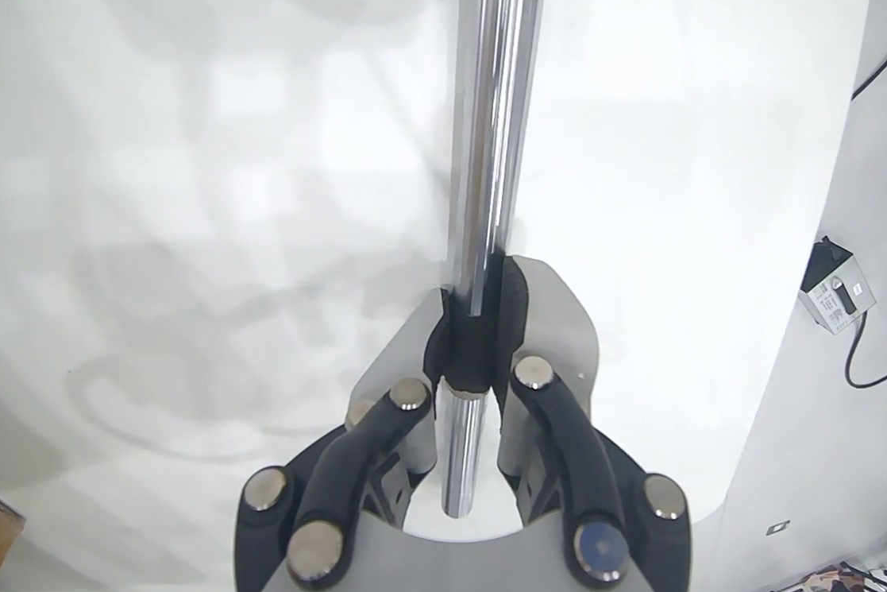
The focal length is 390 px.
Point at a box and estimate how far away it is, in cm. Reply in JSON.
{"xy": [834, 292], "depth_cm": 87.7}
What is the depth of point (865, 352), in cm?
113.9
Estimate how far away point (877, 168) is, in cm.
81.7
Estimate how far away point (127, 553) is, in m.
0.209
